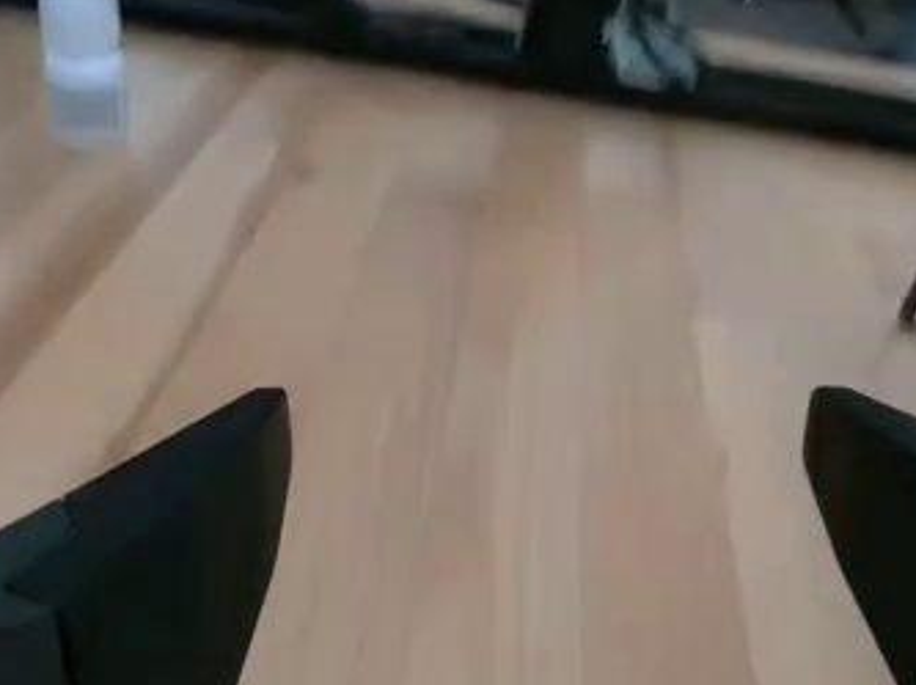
Quick one: depth of the white bottle? Round it. Reply in plain English. It's 39 centimeters away.
What move in the plane perpendicular to the gripper's axis makes the tool tip face the white bottle head-on? Round it. Reply in plain English. Roughly 18 centimeters to the left and 3 centimeters up.
